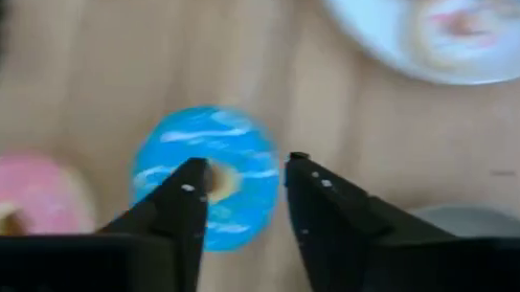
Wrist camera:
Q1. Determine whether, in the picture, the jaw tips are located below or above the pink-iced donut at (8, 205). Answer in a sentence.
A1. The jaw tips appear above the pink-iced donut at (8, 205) in the picture.

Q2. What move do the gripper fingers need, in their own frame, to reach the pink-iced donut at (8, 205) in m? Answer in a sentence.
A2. The arm brings its fingertips to the pink-iced donut at (8, 205) by translating the gripper 0.112 m to the left, 0.048 m down and 0.042 m forward.

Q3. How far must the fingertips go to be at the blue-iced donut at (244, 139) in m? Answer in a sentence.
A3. The blue-iced donut at (244, 139) is located 0.068 m from the end effector's fingertips.

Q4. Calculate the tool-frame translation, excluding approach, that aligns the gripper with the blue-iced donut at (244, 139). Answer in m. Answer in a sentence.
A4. To line the gripper up with the blue-iced donut at (244, 139) in its own frame, it should move 0.005 m to the right and 0.022 m down.

